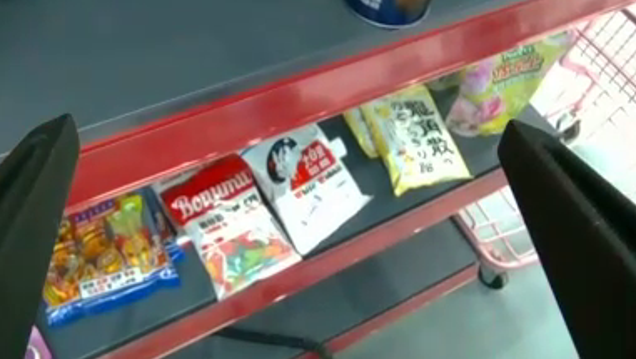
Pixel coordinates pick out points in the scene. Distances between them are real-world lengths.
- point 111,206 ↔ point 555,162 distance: 26in
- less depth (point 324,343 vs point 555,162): point 555,162
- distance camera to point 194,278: 28in
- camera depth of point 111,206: 27in
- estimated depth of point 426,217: 34in
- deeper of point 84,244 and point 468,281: point 468,281
